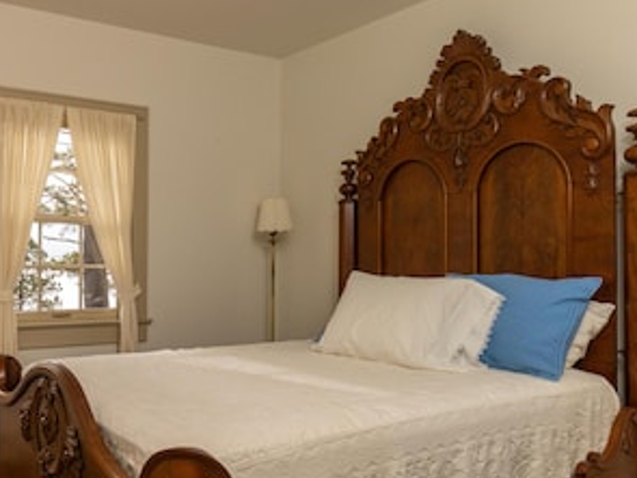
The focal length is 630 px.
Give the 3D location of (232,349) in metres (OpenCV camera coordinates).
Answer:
(-0.46, 0.57, 3.22)

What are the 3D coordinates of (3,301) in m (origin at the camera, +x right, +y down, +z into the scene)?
(-1.83, 0.36, 3.36)

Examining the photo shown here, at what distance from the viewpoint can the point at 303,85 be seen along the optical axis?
4.71 m

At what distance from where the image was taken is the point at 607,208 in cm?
299

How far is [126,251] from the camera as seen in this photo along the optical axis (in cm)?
392

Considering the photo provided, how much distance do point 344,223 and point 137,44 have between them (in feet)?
5.93

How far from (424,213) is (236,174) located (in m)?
1.56

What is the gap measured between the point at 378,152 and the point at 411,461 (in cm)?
228

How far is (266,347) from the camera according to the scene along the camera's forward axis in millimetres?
3382

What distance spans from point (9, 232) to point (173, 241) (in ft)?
3.82

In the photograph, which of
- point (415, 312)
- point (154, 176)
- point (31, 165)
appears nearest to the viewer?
point (415, 312)

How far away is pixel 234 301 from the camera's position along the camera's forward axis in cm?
461

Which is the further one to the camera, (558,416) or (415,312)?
(415,312)

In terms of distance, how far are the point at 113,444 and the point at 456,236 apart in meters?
2.29

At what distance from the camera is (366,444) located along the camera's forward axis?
1847mm

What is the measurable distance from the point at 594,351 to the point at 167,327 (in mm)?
2518

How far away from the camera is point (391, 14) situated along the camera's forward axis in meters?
4.09

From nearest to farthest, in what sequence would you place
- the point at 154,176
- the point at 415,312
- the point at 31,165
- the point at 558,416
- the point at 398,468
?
the point at 398,468 < the point at 558,416 < the point at 415,312 < the point at 31,165 < the point at 154,176

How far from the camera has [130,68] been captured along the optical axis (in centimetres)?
407

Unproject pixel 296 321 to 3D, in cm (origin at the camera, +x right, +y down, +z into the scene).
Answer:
(-18, 61, 464)

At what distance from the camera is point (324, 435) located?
1.76 m

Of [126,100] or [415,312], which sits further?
[126,100]
